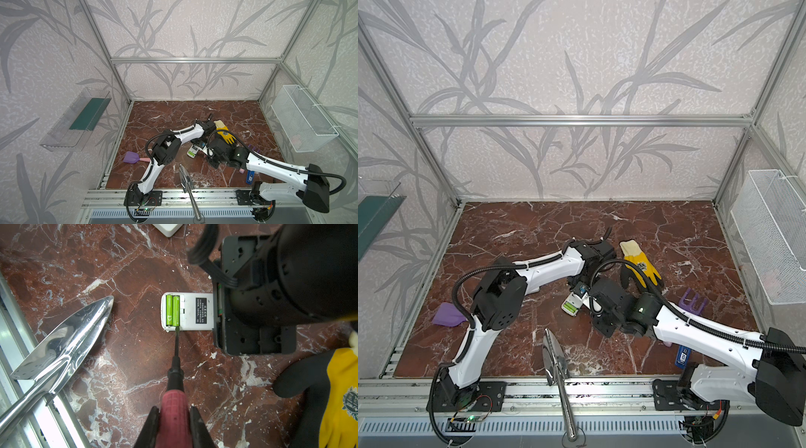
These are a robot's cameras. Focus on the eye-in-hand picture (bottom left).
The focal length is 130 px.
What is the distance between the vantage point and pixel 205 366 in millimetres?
214

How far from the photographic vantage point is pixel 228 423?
0.675 ft

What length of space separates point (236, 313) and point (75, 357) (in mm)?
211

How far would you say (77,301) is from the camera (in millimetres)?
206

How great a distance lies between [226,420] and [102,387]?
19.6 cm

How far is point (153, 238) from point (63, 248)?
15.3 cm

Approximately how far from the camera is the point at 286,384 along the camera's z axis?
0.686 feet

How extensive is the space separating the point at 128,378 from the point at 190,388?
0.316 ft

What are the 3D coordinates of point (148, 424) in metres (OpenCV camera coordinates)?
(-0.017, 0.047, 0.073)

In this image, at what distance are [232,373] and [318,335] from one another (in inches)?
6.69

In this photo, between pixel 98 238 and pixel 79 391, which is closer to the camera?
pixel 79 391

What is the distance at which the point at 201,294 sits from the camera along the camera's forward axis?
20.6 cm

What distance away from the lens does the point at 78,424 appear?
18.2 cm

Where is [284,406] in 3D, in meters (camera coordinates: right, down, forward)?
(0.168, 0.106, 0.219)

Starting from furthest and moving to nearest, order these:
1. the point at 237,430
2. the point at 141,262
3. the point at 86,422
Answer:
the point at 141,262 → the point at 237,430 → the point at 86,422

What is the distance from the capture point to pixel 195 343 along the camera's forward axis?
0.713ft

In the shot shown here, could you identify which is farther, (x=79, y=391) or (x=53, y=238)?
(x=53, y=238)

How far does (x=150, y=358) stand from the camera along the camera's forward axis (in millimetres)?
206

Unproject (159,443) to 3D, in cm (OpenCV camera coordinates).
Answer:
(-1.1, 5.4, 7.0)

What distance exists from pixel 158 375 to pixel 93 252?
0.742 feet

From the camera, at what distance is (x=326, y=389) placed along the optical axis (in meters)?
0.201

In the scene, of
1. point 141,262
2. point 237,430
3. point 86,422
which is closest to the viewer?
point 86,422

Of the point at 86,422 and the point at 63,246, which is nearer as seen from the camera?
the point at 86,422
